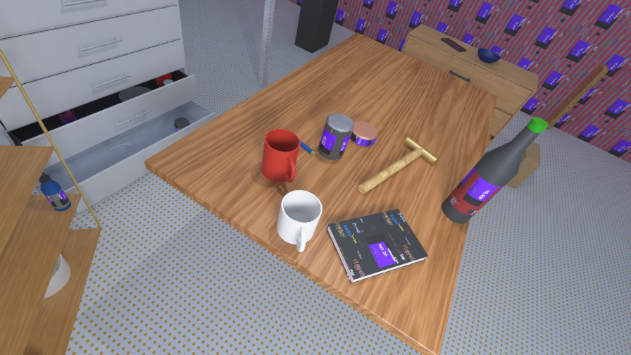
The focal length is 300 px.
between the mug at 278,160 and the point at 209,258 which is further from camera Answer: The point at 209,258.
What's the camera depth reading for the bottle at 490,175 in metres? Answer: Roughly 0.65 metres.
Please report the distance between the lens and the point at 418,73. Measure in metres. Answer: Roughly 1.33 metres.
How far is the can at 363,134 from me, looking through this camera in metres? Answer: Roughly 0.87 metres.
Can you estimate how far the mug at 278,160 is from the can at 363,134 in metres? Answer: Roughly 0.32 metres.
